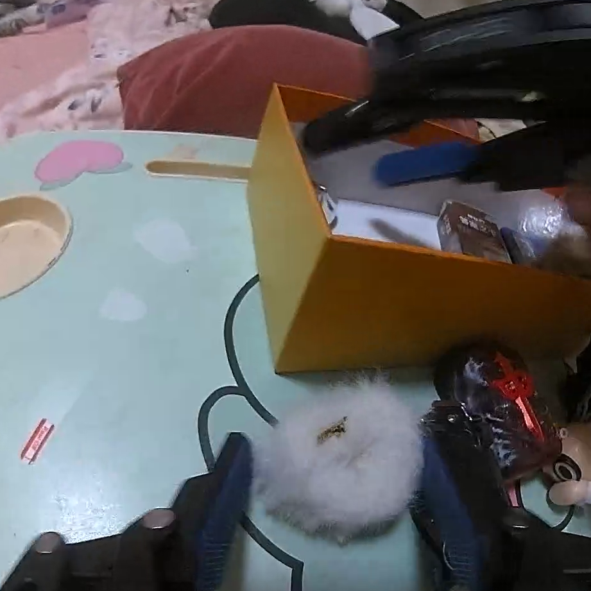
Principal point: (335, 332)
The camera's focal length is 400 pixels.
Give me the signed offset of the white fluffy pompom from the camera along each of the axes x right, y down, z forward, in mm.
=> (1, 38, 116)
